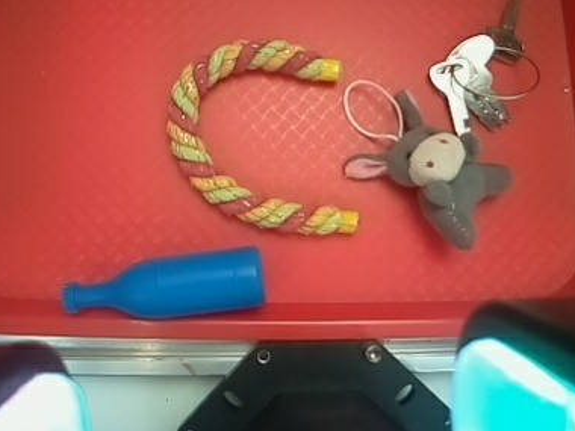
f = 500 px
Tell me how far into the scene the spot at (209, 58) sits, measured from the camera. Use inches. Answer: 11.1 inches, roughly.
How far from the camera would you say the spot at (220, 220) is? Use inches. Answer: About 11.3 inches.
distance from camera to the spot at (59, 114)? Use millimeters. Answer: Roughly 285 millimeters from the viewpoint.
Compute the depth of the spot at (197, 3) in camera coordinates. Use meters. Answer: 0.291 meters.
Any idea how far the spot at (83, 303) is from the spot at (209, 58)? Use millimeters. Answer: About 153 millimeters.
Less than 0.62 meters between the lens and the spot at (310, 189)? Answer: Yes
